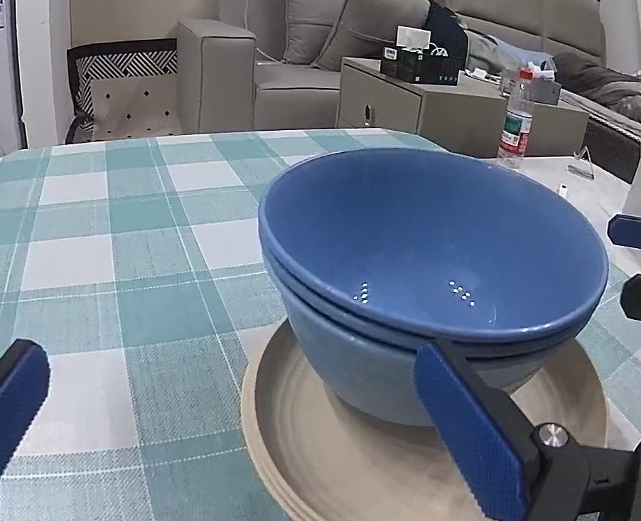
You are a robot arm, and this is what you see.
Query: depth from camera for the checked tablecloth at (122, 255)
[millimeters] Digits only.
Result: 331
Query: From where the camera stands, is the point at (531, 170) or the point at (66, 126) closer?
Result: point at (531, 170)
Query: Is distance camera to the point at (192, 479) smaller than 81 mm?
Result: no
